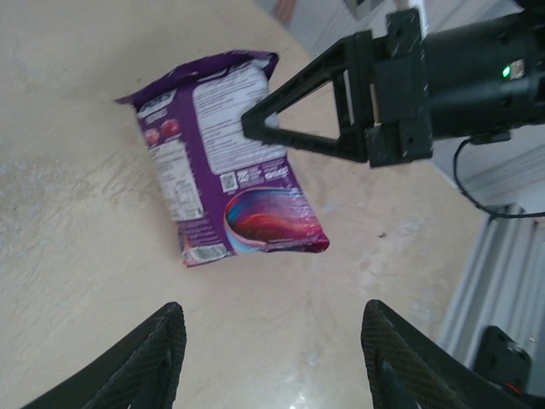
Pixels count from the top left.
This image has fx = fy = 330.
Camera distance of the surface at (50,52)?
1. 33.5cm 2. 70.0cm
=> 1
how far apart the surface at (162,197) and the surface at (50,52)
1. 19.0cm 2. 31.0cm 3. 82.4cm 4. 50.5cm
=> 1
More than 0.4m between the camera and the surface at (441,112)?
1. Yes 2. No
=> 2
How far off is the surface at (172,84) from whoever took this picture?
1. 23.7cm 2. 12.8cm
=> 1
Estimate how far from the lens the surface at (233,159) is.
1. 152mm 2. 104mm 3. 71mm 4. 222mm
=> 4
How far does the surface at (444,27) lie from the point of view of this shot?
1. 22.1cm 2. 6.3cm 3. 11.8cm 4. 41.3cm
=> 4
